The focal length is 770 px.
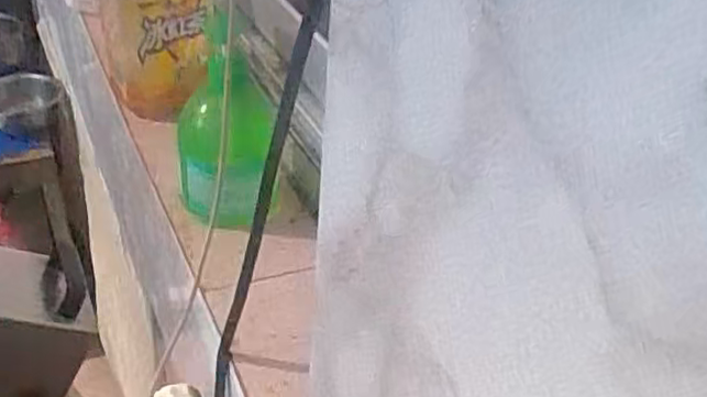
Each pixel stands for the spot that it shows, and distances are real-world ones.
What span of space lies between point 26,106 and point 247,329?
116.7 cm

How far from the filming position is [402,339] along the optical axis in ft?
0.76

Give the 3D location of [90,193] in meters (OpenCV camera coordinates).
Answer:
(-0.572, -0.013, 1.608)

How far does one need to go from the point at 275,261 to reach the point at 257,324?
0.217 ft

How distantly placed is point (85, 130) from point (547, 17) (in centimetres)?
136.7

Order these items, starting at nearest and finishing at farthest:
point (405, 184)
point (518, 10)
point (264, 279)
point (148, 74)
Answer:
point (405, 184) < point (518, 10) < point (264, 279) < point (148, 74)

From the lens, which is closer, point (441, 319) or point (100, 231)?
point (441, 319)

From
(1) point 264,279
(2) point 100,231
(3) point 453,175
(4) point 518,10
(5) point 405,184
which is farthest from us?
(2) point 100,231

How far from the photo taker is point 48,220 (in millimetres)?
1581

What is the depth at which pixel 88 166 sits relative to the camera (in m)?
1.57

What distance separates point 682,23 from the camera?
1.096 feet

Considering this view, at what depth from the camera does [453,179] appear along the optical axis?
0.19 meters

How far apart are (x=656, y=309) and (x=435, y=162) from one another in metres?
0.07

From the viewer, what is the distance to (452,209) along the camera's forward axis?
7.79 inches

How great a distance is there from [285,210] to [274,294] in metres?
0.10

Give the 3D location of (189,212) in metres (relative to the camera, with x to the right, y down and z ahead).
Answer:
(-0.136, 0.012, 0.625)

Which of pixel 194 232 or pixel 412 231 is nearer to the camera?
pixel 412 231

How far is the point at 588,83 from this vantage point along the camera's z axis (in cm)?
34.5

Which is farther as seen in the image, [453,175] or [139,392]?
[139,392]

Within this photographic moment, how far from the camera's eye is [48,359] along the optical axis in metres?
0.79

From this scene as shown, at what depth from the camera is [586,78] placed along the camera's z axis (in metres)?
0.34

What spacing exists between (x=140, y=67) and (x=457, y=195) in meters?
0.59

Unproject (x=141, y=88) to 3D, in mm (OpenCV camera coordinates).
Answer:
(-211, -110, 745)
